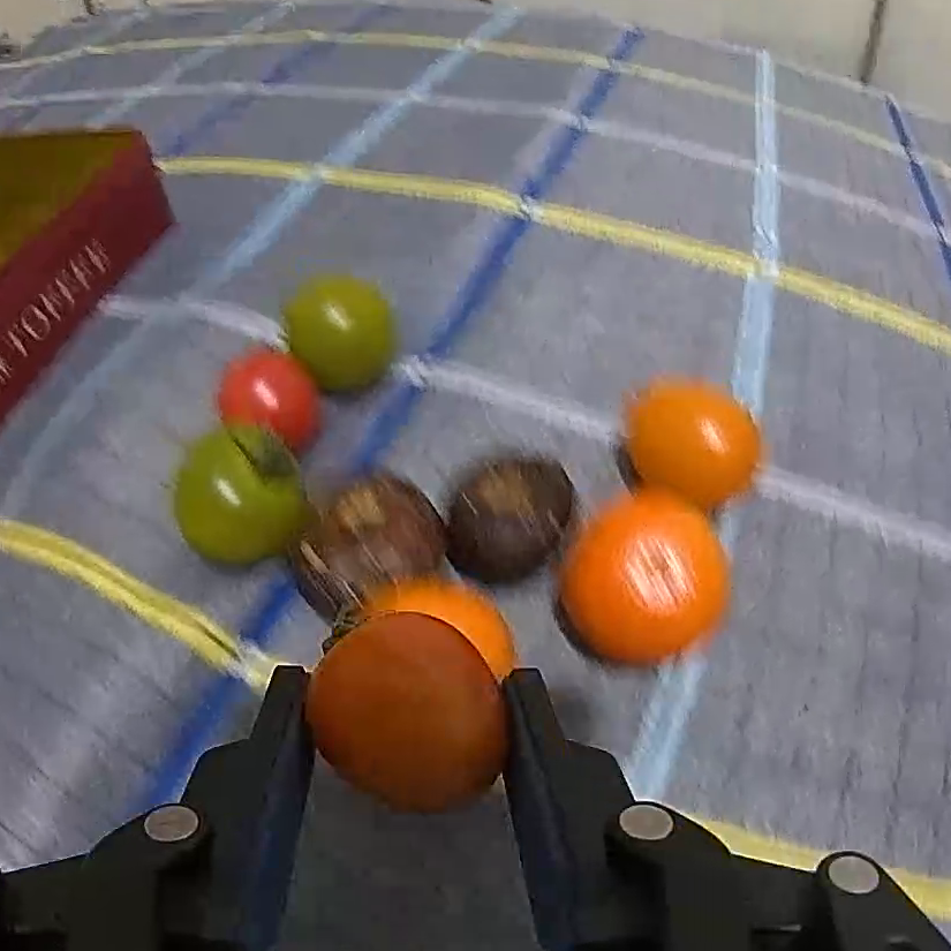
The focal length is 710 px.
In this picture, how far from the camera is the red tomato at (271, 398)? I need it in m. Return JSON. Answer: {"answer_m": 0.195}
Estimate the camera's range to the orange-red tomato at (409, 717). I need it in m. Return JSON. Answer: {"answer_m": 0.097}
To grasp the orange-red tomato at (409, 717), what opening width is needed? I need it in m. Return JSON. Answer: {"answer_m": 0.032}
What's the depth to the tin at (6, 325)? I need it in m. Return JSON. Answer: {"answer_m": 0.221}
